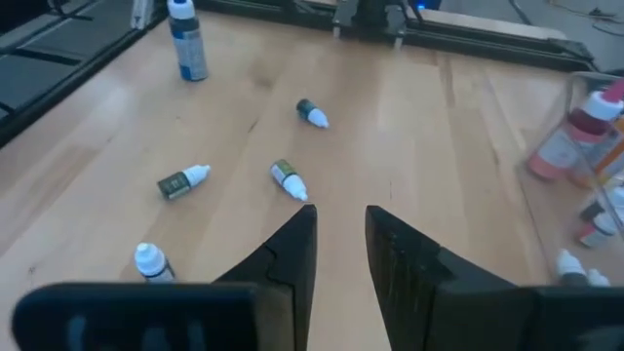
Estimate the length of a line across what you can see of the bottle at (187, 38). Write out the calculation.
Physical span ≈ 3.3 cm
Edge pixels: (173, 42), (200, 36)
Apparent span = √((200 - 173)² + (42 - 36)²) = 28 px
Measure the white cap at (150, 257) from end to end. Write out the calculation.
Physical span ≈ 2.3 cm
Edge pixels: (150, 243), (150, 275)
Apparent span = 275 - 243 = 32 px
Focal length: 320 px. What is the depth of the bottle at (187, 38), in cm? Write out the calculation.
Depth = focal length · physical span / apparent span = 320 · 3.3 / 28 = 37.7 cm
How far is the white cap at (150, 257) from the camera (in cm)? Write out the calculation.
Depth = focal length · physical span / apparent span = 320 · 2.3 / 32 = 23.0 cm
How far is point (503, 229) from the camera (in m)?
0.30
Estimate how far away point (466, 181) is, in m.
0.33
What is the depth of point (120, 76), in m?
0.41
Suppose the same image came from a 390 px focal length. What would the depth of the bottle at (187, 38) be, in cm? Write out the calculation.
Depth = focal length · physical span / apparent span = 390 · 3.3 / 28 = 46.0 cm
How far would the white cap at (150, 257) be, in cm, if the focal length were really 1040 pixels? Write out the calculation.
Depth = focal length · physical span / apparent span = 1040 · 2.3 / 32 = 74.8 cm
